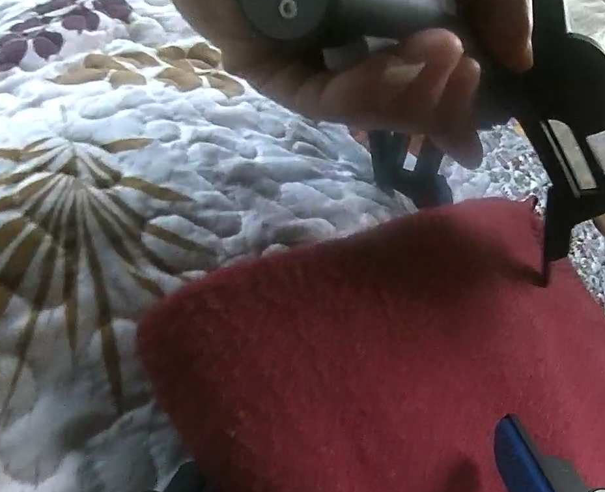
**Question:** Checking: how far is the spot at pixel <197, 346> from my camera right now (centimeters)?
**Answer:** 9.7 centimeters or so.

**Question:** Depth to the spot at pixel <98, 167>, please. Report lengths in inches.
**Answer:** About 4.8 inches from the camera.

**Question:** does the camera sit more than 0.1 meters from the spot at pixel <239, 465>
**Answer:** no

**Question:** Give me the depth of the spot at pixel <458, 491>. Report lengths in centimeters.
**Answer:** It's 9.8 centimeters away.

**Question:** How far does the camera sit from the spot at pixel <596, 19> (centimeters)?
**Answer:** It's roughly 36.7 centimeters from the lens.

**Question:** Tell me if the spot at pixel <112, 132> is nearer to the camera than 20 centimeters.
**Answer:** yes

